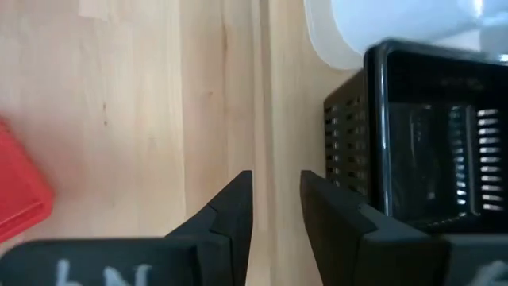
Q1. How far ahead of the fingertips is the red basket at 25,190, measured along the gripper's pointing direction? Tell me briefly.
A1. About 9.6cm.

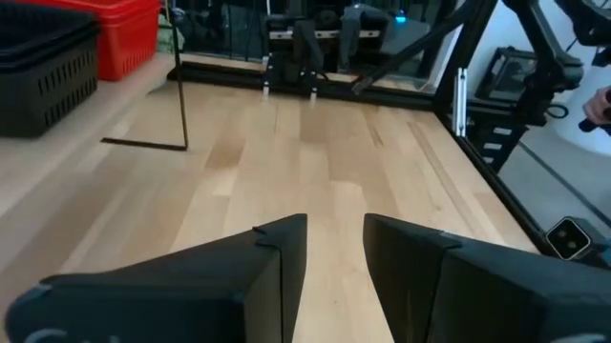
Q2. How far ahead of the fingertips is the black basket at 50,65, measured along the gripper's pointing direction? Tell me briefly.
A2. About 11.7cm.

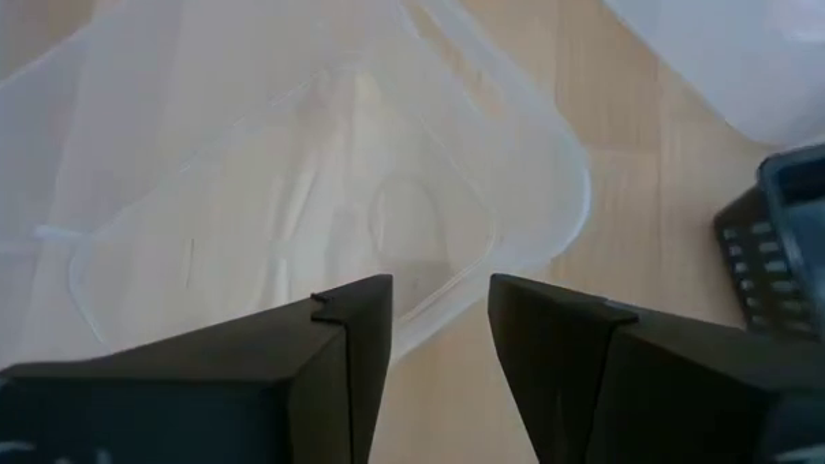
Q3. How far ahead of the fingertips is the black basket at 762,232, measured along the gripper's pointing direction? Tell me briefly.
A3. About 5.0cm.

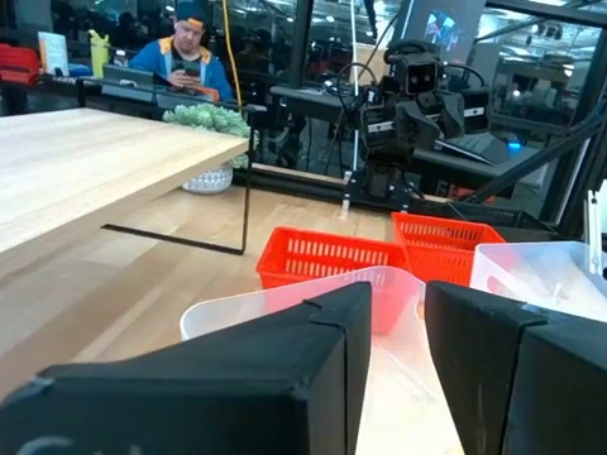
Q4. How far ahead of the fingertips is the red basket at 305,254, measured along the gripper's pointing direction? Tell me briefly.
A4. About 32.9cm.

